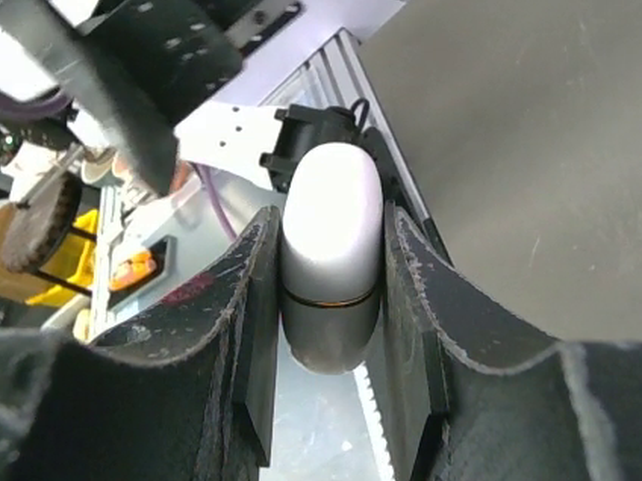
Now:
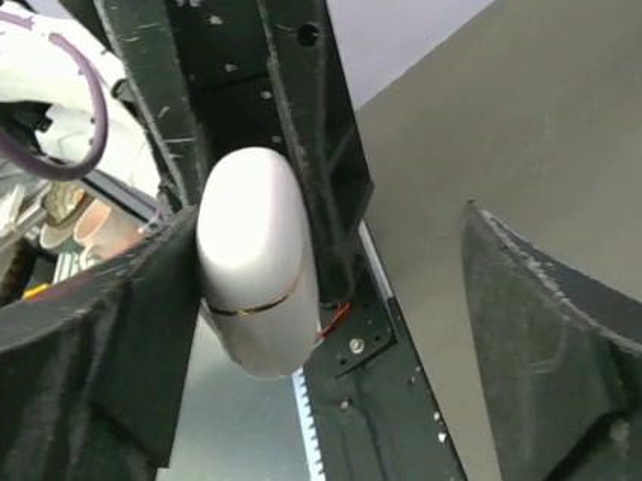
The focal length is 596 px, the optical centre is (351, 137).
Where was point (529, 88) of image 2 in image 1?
out of view
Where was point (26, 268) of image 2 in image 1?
[74, 198]
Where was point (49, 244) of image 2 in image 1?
[91, 179]
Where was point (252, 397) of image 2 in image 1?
hidden
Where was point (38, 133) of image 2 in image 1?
hidden
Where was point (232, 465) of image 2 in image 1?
[284, 381]
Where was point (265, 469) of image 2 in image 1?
[315, 385]
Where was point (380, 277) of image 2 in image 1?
[415, 198]
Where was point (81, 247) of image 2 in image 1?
[120, 181]
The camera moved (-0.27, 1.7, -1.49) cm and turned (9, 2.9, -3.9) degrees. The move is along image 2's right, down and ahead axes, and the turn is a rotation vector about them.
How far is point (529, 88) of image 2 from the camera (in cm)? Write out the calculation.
In image 1: out of view, so can't triangulate
Depth: about 63.4 cm
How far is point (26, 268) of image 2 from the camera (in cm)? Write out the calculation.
In image 1: (74, 198)
Lens distortion: small
With the camera's turn undone = (74, 198) rotated by (-9, -2.9, 3.9) degrees = (21, 276)
Disparity in y = 276 - 268 = 8 px, too small to triangulate
Depth: about 163.5 cm
